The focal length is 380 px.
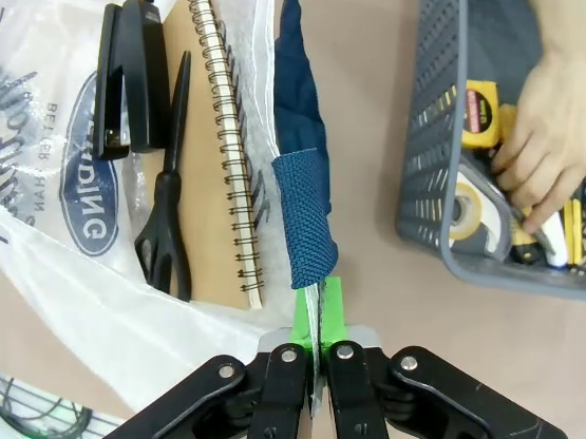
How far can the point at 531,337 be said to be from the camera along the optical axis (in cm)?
33.3

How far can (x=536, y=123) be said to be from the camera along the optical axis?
24.6 centimetres

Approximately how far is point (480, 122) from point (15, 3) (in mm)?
518

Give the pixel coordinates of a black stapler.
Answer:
(124, 78)

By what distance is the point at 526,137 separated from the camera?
259 mm

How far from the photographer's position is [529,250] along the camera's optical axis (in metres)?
0.313

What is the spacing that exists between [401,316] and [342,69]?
0.745 feet

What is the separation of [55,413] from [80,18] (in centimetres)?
57.2

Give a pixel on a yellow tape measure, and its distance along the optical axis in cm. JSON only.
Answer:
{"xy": [477, 115], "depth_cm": 29.9}

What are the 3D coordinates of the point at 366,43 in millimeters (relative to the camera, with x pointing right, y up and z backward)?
(69, 161, -323)

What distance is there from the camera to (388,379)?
9.7cm

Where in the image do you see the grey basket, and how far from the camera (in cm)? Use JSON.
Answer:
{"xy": [429, 146], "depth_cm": 24.9}

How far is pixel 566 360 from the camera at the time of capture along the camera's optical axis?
336mm

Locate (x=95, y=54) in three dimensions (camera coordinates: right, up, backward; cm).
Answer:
(-19.3, 16.3, -31.8)

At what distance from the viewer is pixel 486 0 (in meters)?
0.322

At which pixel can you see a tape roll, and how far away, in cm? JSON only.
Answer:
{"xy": [467, 216], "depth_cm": 31.0}

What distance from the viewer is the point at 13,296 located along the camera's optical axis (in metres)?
0.321

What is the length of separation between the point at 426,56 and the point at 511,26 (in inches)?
5.90

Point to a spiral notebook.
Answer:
(221, 168)

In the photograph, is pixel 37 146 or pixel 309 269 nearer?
pixel 309 269

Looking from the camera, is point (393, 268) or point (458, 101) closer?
point (458, 101)

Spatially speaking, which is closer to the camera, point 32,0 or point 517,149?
point 517,149

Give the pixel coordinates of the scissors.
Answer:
[164,210]
